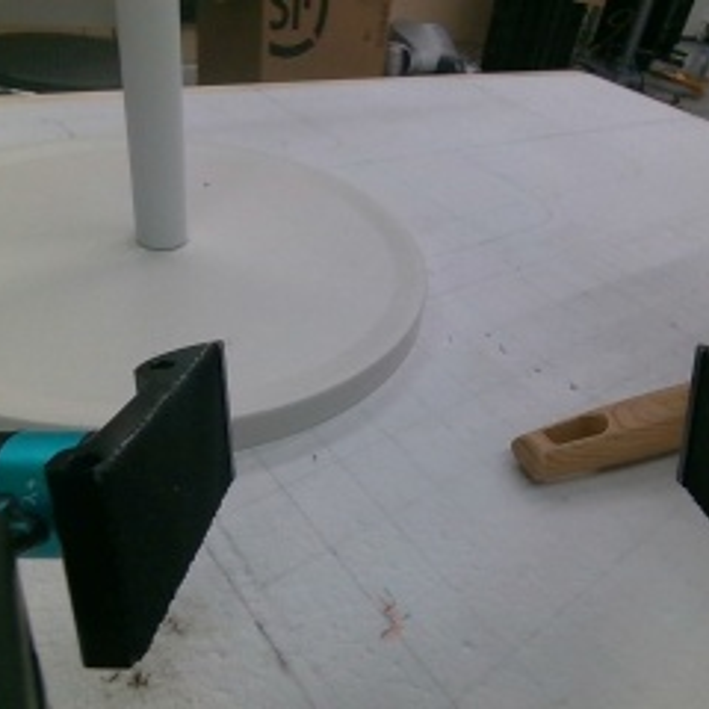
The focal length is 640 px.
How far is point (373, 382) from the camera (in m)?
0.222
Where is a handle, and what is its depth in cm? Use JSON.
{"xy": [627, 432], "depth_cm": 20.5}
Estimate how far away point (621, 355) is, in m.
0.272
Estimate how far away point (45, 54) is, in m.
1.105
